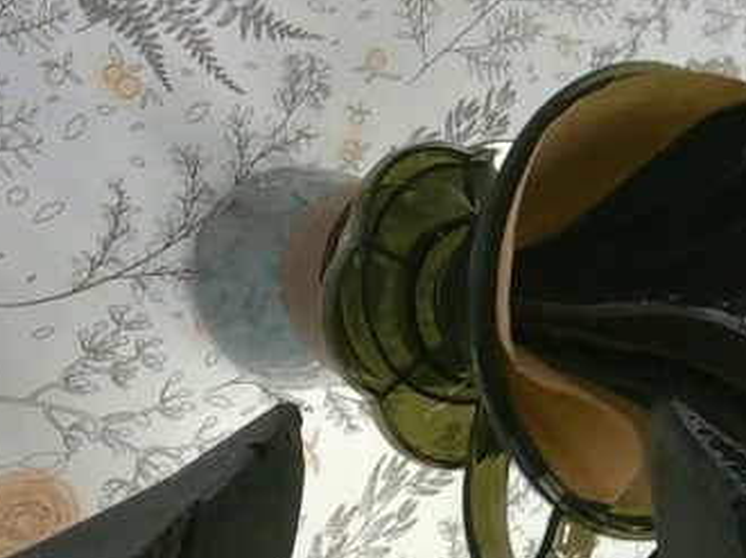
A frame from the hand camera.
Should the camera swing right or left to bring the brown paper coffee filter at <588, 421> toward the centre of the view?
right
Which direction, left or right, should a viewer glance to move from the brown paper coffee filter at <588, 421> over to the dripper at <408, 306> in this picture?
left
